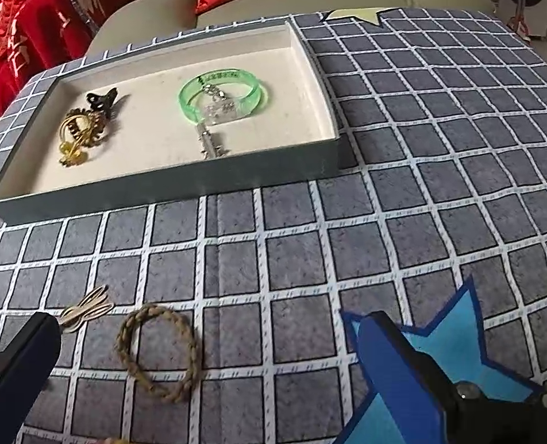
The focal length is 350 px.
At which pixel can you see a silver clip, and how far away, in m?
(212, 145), 0.264 m

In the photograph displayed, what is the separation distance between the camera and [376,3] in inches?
24.53

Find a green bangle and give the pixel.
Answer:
[223, 93]

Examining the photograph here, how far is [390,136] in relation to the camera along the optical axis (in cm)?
26.4

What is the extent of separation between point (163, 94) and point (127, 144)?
0.077 metres

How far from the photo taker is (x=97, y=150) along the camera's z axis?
0.955 ft

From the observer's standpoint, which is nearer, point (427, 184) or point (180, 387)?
point (180, 387)

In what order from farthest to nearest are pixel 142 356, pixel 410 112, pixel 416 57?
pixel 416 57 → pixel 410 112 → pixel 142 356

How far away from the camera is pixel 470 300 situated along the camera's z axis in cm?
18.1

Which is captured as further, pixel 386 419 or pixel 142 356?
pixel 142 356

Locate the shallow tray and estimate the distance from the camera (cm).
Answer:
(160, 191), 23.9 cm

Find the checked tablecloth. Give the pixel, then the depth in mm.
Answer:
[447, 168], 239 mm

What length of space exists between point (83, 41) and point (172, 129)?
0.700m

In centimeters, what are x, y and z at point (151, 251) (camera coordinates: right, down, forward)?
(-8.0, 2.0, 22.3)

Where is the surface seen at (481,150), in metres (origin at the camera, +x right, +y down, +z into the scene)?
(0.170, -0.055, 0.246)

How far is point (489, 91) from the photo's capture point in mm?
291

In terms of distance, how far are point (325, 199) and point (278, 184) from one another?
0.035 metres

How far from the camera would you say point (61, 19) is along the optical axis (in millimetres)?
677

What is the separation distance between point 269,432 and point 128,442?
73 mm

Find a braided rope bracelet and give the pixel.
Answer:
(160, 361)

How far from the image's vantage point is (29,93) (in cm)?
40.3

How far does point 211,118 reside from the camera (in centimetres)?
28.4
